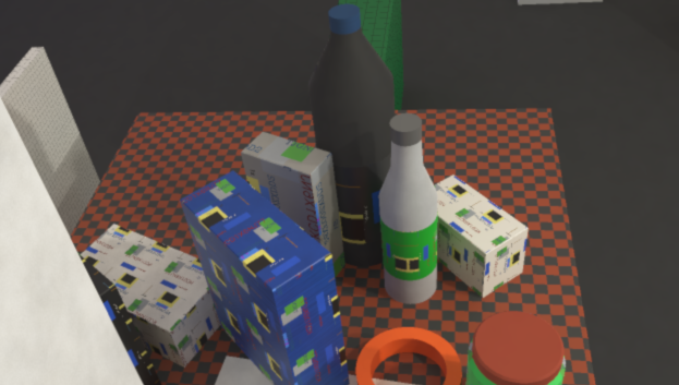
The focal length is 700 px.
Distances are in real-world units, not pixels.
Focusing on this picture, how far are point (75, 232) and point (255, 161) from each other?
0.34m

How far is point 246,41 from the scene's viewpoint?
8.694 ft

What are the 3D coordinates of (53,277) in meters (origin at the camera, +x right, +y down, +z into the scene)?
(-0.148, 0.044, 0.355)

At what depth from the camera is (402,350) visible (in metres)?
0.74

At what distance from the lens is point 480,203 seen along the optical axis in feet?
2.64

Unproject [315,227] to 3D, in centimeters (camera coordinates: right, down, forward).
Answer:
(-2.6, 3.8, 76.2)

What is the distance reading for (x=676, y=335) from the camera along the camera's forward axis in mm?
1511

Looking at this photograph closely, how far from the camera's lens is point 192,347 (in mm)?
757

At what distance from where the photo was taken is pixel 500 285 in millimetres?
802

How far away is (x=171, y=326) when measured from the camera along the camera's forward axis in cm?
71.9

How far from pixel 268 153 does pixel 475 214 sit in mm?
242

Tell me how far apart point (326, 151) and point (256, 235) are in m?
0.16

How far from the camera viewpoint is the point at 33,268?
1.104 ft

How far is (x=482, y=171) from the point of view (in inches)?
37.67

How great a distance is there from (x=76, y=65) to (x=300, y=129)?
187.1 centimetres

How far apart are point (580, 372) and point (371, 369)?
210 mm

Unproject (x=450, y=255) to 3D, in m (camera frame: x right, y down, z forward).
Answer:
(0.128, 0.073, 0.811)
